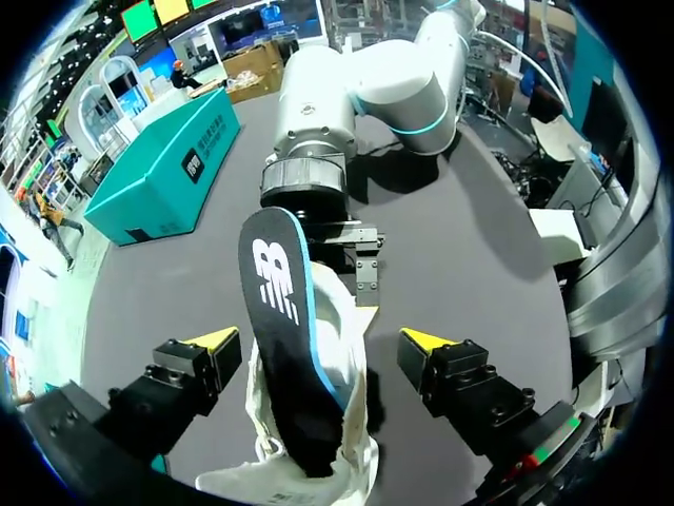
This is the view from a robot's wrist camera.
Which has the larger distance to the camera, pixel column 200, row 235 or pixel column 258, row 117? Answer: pixel column 258, row 117
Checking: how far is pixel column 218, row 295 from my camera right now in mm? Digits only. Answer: 282
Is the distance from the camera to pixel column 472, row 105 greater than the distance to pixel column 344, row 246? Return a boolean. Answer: true
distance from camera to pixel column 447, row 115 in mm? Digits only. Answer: 222
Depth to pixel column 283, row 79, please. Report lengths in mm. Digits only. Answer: 229
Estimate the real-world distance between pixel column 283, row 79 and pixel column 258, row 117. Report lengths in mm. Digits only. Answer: 388
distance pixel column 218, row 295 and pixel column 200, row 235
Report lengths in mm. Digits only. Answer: 129
